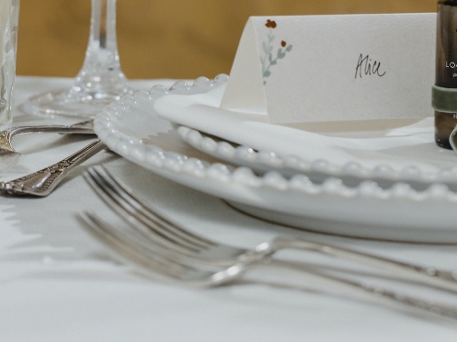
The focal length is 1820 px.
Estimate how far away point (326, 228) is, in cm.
68.9
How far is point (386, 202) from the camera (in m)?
0.66
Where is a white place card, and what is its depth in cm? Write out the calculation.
Location: (336, 67)
Endpoints: (232, 74), (436, 60)
Size in the image = √((436 − 232)² + (74 − 60)²) = 204 px
Real size ≈ 8.8 cm
Depth = focal length × real size / size in the image = 1820 × 8.8 / 204 = 78.5 cm
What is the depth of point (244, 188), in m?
0.68
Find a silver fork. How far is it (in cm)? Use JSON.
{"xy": [235, 269], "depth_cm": 63.7}
